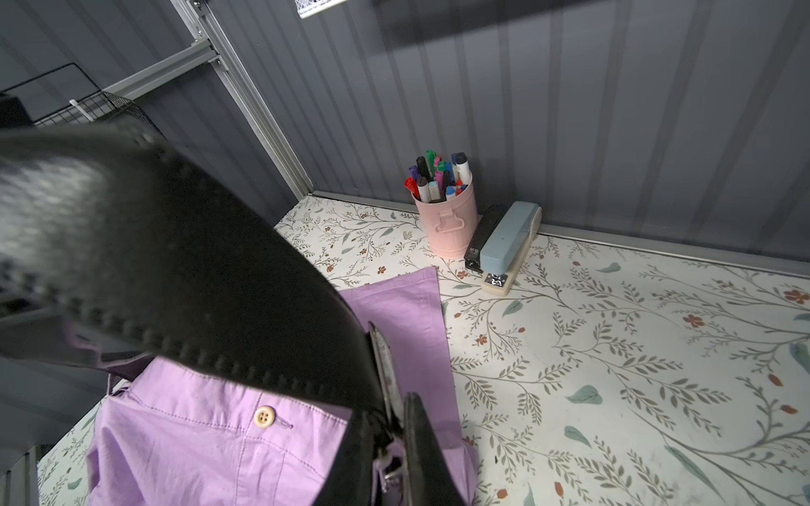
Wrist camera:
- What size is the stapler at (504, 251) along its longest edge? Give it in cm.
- 14.1 cm
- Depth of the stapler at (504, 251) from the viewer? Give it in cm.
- 36.9 cm
